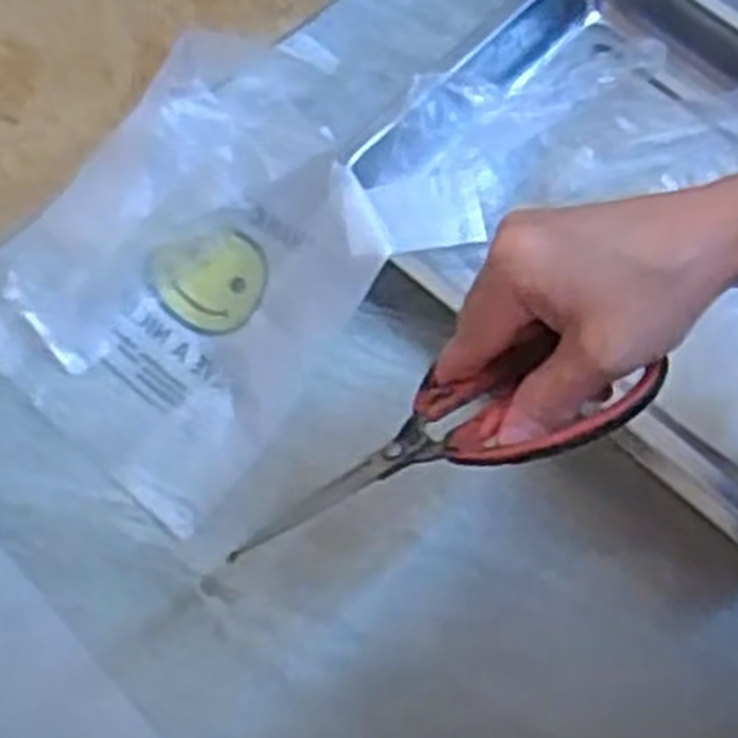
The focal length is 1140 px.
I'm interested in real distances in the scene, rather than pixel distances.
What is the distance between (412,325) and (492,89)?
15.9cm

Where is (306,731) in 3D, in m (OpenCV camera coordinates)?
(-0.030, 0.183, 0.607)

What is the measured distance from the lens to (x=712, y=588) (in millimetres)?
630

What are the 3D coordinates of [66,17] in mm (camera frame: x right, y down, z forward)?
(-164, -191, 619)

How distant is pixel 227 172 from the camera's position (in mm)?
646

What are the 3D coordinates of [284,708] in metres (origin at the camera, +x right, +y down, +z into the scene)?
(-0.043, 0.173, 0.613)

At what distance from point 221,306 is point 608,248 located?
0.326 metres

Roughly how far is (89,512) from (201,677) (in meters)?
0.111

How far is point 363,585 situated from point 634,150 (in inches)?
12.64

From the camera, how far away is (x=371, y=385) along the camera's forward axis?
2.220 ft

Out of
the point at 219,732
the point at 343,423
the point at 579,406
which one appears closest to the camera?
the point at 579,406

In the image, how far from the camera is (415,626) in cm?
63.1

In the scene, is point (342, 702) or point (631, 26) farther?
point (631, 26)

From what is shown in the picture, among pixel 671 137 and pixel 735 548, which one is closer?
pixel 735 548

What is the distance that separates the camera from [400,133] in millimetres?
688

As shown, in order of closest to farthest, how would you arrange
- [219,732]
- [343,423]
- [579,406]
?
[579,406]
[219,732]
[343,423]

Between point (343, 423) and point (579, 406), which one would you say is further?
point (343, 423)

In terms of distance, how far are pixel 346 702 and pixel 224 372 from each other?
196 mm

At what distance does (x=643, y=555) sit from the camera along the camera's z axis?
64.0 cm

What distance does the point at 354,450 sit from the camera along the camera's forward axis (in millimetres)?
670

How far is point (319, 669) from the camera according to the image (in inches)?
24.47

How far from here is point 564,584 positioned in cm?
63.6

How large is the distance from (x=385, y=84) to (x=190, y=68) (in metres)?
0.130
